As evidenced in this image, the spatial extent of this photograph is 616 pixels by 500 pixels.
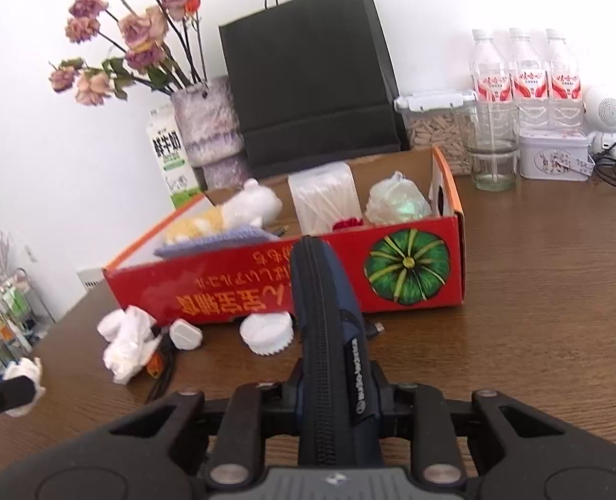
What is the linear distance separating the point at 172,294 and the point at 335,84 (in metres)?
0.376

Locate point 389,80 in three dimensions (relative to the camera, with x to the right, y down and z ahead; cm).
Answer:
(11.6, -25.8, 49.2)

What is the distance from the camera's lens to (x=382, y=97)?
0.476 metres

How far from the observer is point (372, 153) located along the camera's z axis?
525 mm

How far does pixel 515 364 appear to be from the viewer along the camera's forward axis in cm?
19.1

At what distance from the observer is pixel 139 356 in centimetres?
28.0

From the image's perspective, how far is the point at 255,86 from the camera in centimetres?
54.3

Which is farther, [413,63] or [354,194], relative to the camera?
[413,63]

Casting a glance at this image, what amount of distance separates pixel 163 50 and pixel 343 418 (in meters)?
0.605

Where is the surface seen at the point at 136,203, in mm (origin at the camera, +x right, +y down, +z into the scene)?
(-472, -136, 914)

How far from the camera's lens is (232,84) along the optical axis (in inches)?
21.76

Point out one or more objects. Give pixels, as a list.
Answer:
- red box (283, 294)

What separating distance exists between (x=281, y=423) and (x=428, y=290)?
181 millimetres

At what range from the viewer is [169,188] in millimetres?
709

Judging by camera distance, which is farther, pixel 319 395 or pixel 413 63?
pixel 413 63

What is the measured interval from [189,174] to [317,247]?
0.624 m

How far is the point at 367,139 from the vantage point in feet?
1.704
